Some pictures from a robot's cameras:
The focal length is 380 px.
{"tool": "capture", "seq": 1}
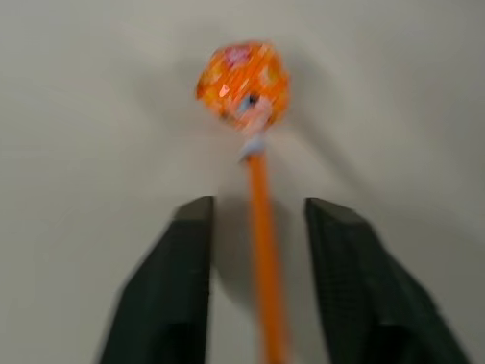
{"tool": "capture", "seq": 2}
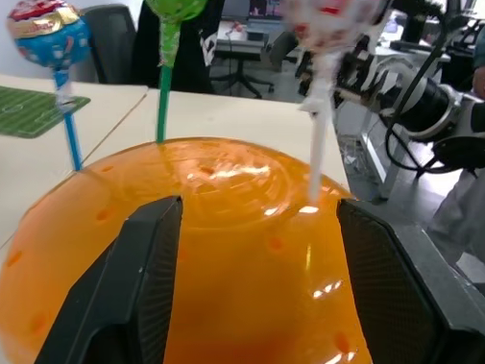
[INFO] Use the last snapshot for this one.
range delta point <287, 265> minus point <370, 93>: -0.264 meters
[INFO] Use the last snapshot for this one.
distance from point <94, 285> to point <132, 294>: 0.008 meters
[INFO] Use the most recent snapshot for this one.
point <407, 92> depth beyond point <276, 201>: 0.227 meters
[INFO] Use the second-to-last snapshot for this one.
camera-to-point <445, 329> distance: 0.068 meters
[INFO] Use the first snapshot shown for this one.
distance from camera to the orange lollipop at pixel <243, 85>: 0.099 meters
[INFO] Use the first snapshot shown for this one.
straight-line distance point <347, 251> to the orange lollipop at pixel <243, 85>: 0.050 meters
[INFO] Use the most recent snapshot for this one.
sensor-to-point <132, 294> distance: 0.061 meters
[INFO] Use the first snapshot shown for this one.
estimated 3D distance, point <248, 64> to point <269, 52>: 0.007 meters
